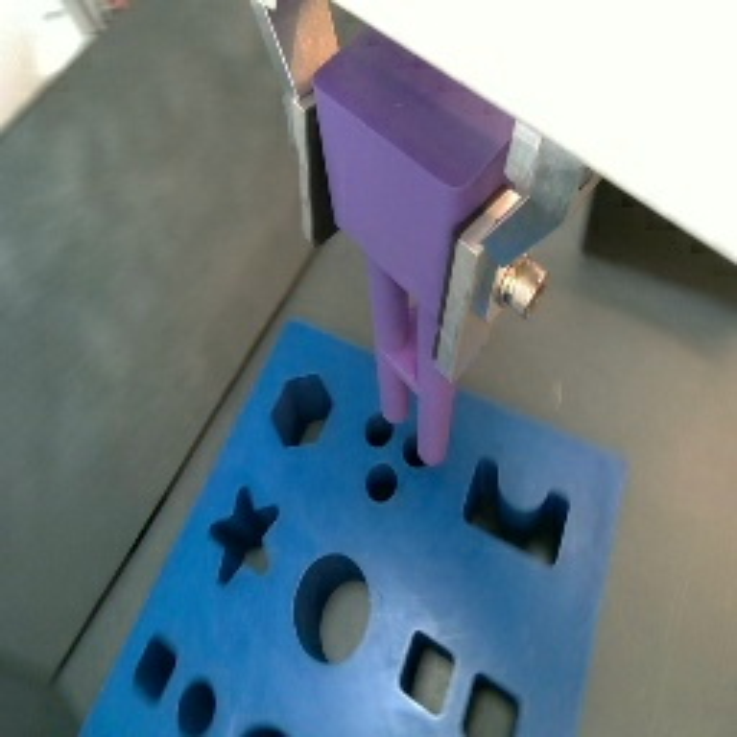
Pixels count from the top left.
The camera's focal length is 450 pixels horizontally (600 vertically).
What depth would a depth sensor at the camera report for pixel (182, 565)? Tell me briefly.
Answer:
27.5 centimetres or so.
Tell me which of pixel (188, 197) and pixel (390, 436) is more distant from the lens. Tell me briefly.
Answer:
Pixel (188, 197), I'd say.
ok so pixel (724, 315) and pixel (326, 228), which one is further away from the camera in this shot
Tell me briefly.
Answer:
That's pixel (724, 315).
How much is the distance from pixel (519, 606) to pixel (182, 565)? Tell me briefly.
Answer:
Best guess: 19.5 centimetres.
